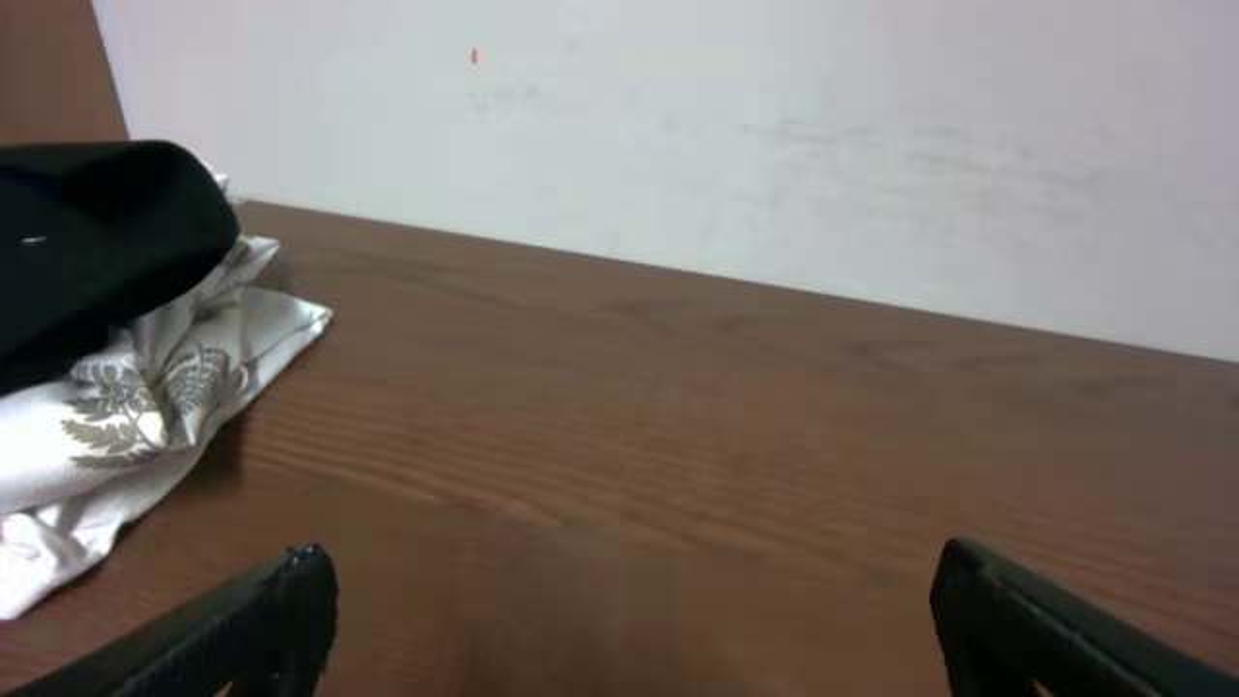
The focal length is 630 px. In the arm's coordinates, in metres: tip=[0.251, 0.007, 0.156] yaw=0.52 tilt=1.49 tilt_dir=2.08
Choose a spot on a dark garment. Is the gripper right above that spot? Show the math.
Dark garment: pixel (119, 221)
Spot straight below the gripper: below the image
Offset right in the image ≈ -0.225 m
Offset up in the image ≈ 0.206 m
Image right, in the arm's axes = (cos(yaw), sin(yaw)) = (cos(0.52), sin(0.52)) = (0.868, 0.497)
Image up, in the arm's axes = (-sin(yaw), cos(yaw)) = (-0.497, 0.868)
Move = offset right × image right + offset up × image up = -0.225 × (0.868, 0.497) + 0.206 × (-0.497, 0.868) = (-0.298, 0.067) m
New position = tip + move = (0.251, 0.007) + (-0.298, 0.067) = (-0.047, 0.074) m
Length of the move = √((-0.298)² + 0.067²) = 0.305 m
Lined up (within 0.02 m)? 0.305 ≥ 0.02, so no
